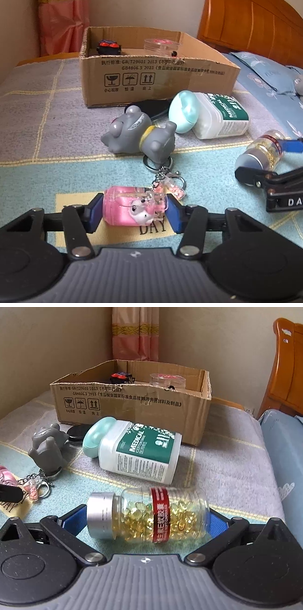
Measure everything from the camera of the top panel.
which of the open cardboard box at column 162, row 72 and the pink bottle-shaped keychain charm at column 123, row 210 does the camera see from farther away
The open cardboard box.

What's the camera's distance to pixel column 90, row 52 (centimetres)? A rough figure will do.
Around 36cm.

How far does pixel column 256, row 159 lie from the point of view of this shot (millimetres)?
Around 177mm.

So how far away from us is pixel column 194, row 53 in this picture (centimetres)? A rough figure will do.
Around 39cm.

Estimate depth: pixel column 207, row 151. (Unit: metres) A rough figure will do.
Around 0.23m.

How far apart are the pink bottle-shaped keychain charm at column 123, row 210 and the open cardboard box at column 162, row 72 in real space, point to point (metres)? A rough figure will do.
Around 0.19m.

